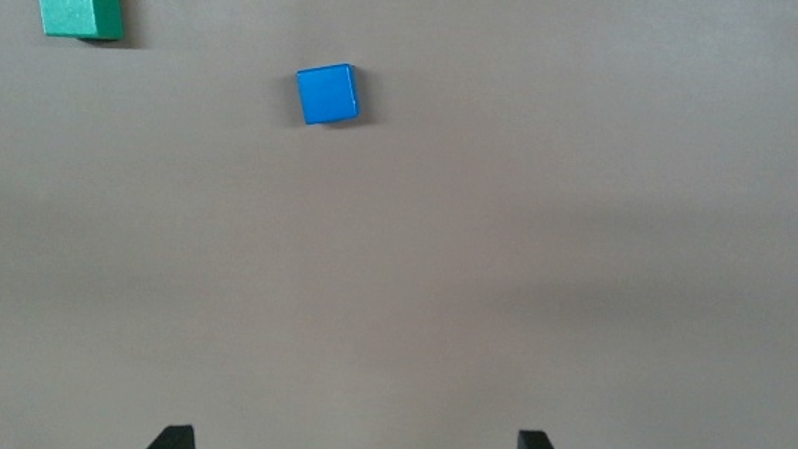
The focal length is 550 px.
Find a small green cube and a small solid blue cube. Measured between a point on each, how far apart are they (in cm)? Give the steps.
Small green cube: at (78, 6), depth ≈ 48.1 cm
Small solid blue cube: at (327, 88), depth ≈ 50.8 cm
Gap in the image plane ≈ 22.8 cm
Depth gap = 50.8 - 48.1 = 2.7 cm
Distance = sqrt(gap in the image plane^2 + depth gap^2) = sqrt(22.8^2 + 2.7^2) = 23.0 cm
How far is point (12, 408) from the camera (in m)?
0.66
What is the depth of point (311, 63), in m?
0.55
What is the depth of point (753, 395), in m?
0.66
